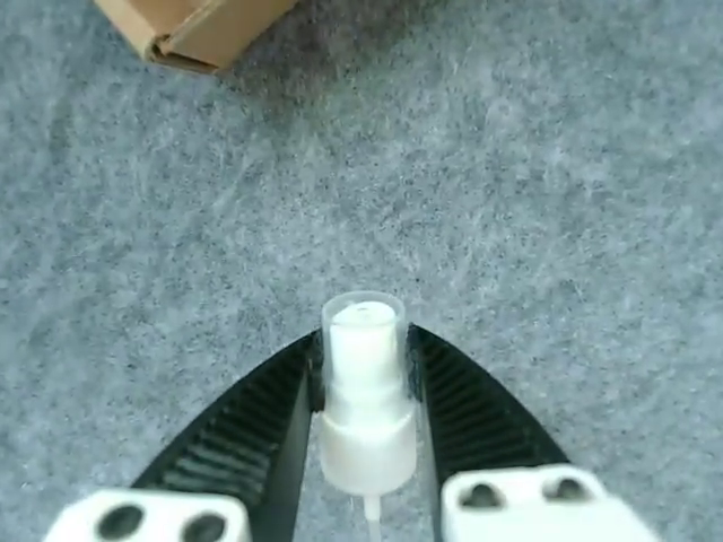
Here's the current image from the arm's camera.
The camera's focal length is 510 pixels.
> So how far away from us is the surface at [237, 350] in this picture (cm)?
roughly 16.8 cm
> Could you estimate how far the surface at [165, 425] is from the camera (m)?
roughly 0.179 m
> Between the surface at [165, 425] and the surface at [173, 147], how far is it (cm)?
roughly 9.6 cm
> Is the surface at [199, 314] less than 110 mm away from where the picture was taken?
no
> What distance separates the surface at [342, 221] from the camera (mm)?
roughly 153 mm
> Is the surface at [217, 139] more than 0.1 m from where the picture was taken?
yes
